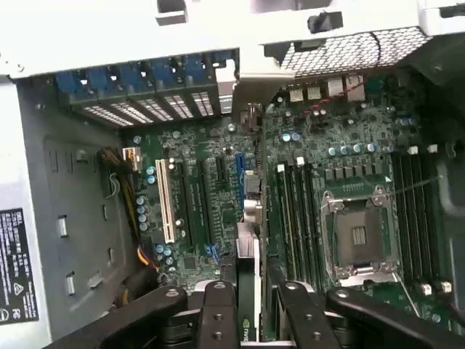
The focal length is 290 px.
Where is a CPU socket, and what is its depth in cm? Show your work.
Pixel: (360, 235)
Endpoints: (354, 197), (363, 281)
Apparent span = sqrt((363 - 354)^2 + (281 - 197)^2) = 84 px
Physical span ≈ 8.7 cm
Depth = focal length * physical span / apparent span = 290 * 8.7 / 84 = 30.0 cm
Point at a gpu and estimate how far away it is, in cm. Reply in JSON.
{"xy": [249, 251], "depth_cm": 14.2}
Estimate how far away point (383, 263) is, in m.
0.30
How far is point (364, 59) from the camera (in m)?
0.24
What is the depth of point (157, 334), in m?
0.09
